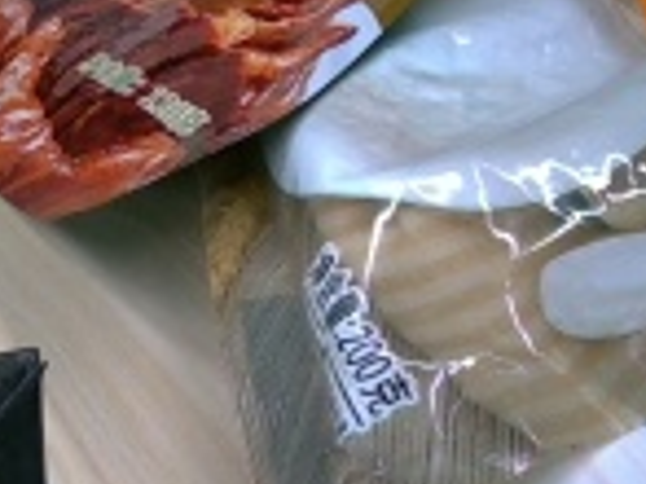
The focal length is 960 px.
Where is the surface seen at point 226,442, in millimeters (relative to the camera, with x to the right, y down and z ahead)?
(-18, 38, 176)

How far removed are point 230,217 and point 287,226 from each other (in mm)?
22

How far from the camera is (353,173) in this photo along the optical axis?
0.525ft

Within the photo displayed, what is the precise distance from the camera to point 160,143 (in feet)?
0.607

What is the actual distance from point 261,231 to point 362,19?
0.159 feet

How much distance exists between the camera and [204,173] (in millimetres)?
197

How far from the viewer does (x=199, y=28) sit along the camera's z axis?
211 millimetres

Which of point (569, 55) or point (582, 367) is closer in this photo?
point (582, 367)

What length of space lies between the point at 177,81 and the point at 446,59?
0.176ft

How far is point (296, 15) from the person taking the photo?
0.214 metres

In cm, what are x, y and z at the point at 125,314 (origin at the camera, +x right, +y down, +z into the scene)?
(-4.2, 1.6, 20.1)

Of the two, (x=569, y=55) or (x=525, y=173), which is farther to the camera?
(x=569, y=55)

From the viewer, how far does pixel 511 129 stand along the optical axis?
169 mm

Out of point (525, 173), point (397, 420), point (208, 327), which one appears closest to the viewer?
point (397, 420)

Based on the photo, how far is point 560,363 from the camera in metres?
0.130

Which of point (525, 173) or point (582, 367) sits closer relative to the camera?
point (582, 367)

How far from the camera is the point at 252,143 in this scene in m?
0.195

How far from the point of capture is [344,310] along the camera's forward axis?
0.466ft

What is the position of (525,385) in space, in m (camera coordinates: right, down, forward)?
(0.027, 0.019, 0.128)

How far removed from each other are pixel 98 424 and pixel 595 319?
98 mm

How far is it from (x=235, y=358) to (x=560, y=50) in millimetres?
92

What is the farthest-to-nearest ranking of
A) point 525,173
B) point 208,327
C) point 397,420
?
point 208,327
point 525,173
point 397,420

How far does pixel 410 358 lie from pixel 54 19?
148 millimetres
